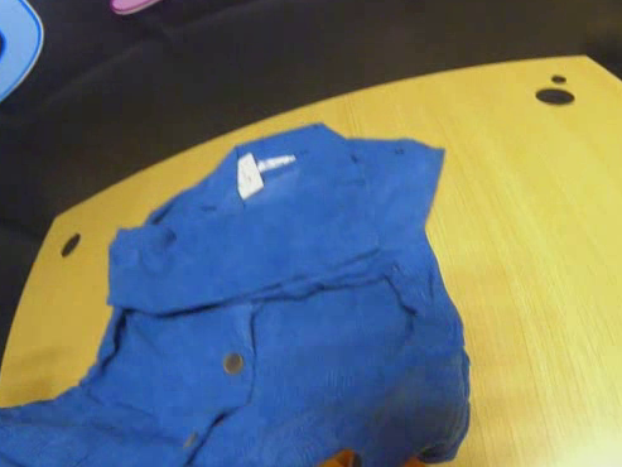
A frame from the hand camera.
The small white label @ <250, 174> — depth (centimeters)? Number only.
55.1
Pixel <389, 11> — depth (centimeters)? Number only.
49.8
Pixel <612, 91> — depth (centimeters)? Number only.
45.1
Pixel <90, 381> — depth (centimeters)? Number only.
38.3
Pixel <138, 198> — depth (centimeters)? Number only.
67.4
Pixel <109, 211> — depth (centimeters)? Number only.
69.9
